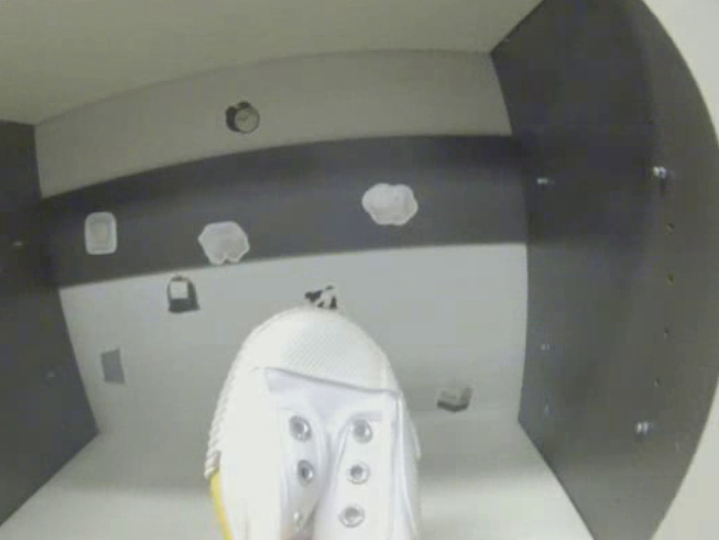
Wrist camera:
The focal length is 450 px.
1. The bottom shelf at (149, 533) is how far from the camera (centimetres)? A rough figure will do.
Around 25 cm.
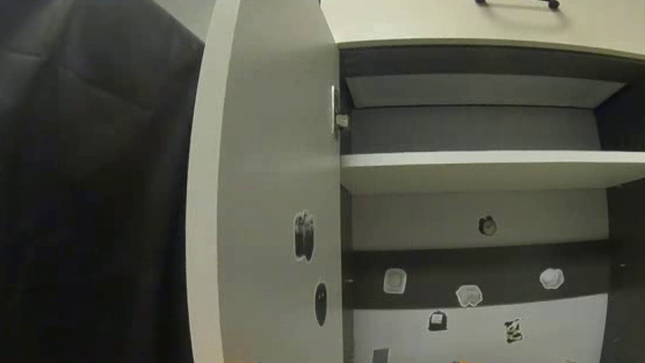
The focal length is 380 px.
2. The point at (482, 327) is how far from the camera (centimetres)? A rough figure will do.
Around 59 cm.
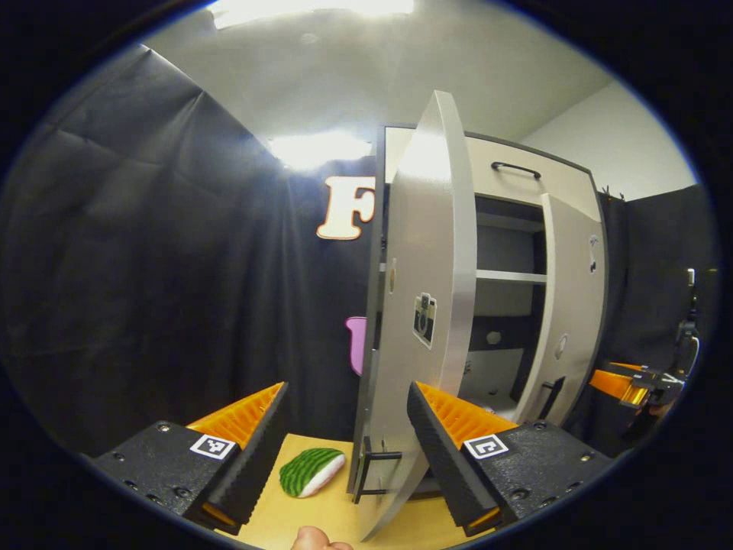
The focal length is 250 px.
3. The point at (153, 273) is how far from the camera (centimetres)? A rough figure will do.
Around 34 cm.
